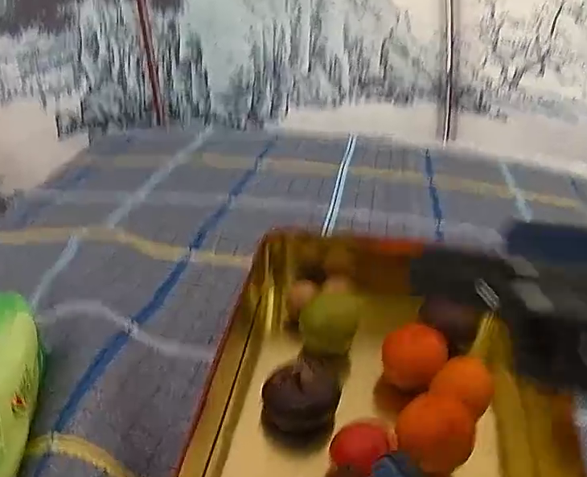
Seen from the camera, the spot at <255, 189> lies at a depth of 51.8cm.
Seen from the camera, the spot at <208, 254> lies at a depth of 40.0cm.
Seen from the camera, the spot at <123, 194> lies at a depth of 51.3cm.
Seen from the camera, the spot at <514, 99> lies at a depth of 77.3cm.
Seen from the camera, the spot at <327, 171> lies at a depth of 56.5cm.
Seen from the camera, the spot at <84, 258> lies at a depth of 38.0cm.
